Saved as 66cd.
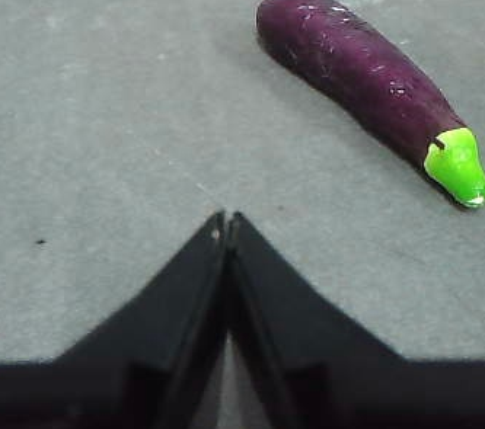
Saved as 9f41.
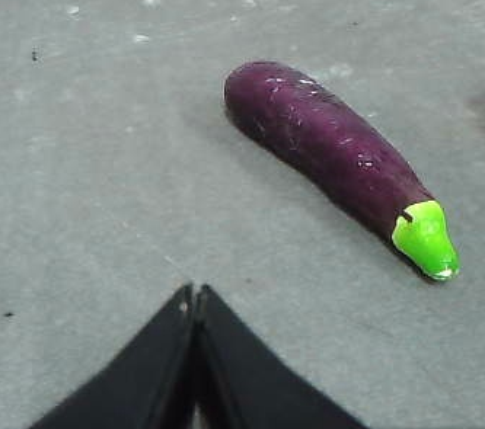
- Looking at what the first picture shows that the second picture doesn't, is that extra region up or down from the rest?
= down
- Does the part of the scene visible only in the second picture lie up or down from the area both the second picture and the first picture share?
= up
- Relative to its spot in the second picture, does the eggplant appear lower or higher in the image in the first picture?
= higher
